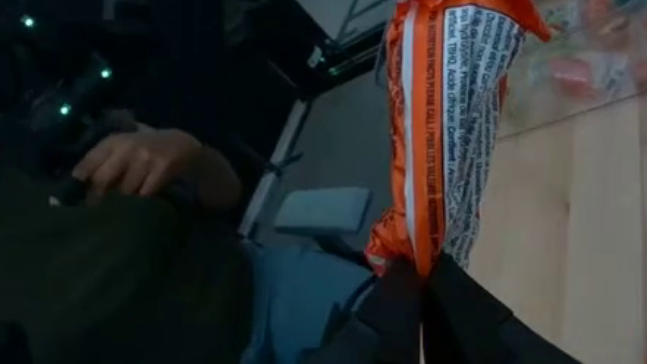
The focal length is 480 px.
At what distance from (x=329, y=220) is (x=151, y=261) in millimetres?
365

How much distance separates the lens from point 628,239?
0.280 m

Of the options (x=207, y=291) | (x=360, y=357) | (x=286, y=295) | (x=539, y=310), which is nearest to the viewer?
(x=360, y=357)

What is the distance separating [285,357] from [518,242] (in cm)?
53.8

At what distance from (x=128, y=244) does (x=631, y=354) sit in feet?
1.927

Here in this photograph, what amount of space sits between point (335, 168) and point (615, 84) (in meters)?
2.059

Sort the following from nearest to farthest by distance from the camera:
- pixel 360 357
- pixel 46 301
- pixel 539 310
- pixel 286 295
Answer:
pixel 360 357 → pixel 539 310 → pixel 46 301 → pixel 286 295

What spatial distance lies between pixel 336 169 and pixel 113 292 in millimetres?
1813

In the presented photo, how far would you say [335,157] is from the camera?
2.461m

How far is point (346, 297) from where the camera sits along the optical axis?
76.5 centimetres

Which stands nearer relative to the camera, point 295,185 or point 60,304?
point 60,304

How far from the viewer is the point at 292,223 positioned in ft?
3.354

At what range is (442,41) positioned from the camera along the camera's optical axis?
3.57 inches

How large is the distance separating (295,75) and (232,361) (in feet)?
1.468

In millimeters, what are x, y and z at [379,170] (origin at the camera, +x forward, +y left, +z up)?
(2111, -251, 48)

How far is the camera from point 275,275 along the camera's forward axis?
33.76 inches

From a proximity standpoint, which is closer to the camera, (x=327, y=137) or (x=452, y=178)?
(x=452, y=178)

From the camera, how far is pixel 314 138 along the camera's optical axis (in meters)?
2.761

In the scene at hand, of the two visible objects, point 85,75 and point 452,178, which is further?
point 85,75

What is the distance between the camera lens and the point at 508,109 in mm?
417

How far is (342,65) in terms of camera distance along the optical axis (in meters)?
0.733

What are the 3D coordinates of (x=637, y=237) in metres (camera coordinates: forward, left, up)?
(0.276, -0.193, -0.034)

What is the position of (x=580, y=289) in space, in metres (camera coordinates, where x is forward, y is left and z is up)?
(0.285, -0.161, -0.068)
